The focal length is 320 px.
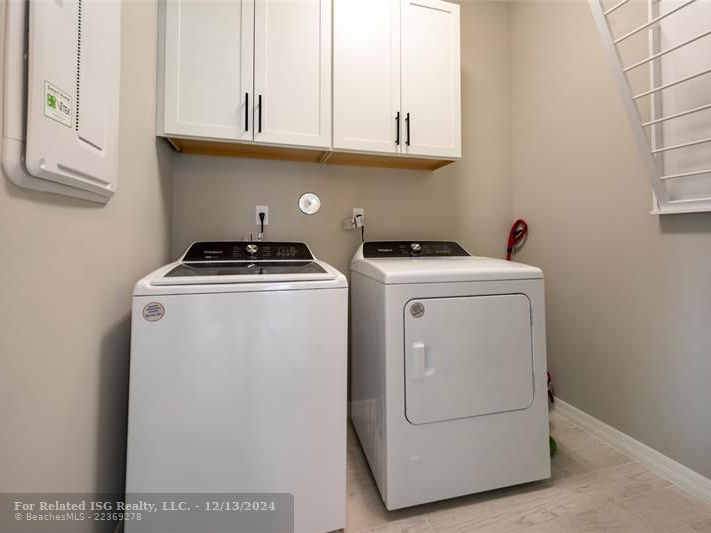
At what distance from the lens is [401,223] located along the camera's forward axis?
7.23ft

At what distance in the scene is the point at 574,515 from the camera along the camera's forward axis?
1.28 meters

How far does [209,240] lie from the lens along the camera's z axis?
1.90 m

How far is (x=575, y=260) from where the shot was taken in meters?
1.91

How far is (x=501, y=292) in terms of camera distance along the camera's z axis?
137 centimetres

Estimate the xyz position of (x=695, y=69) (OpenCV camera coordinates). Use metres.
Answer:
(1.41, -0.82, 1.32)

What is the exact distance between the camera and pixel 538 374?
1.41 m

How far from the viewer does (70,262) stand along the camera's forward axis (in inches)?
35.0

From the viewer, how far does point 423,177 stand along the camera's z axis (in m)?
2.25

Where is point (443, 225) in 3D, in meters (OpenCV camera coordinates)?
(0.63, -0.29, 2.29)

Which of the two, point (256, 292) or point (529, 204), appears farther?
point (529, 204)

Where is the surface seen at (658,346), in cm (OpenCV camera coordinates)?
(142, 37, 149)

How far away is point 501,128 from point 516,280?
152cm

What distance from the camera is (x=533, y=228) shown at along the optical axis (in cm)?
221

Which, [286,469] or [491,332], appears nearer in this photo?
[286,469]

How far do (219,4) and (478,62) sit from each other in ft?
5.73

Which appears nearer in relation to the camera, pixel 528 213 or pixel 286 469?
pixel 286 469

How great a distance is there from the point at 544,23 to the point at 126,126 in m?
2.49

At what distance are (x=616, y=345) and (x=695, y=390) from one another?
350 mm

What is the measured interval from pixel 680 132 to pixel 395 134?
4.13 ft

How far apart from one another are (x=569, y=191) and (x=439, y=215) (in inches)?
30.9

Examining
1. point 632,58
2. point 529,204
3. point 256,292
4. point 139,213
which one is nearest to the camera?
point 256,292

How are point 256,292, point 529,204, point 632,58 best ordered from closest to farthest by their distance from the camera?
point 256,292
point 632,58
point 529,204
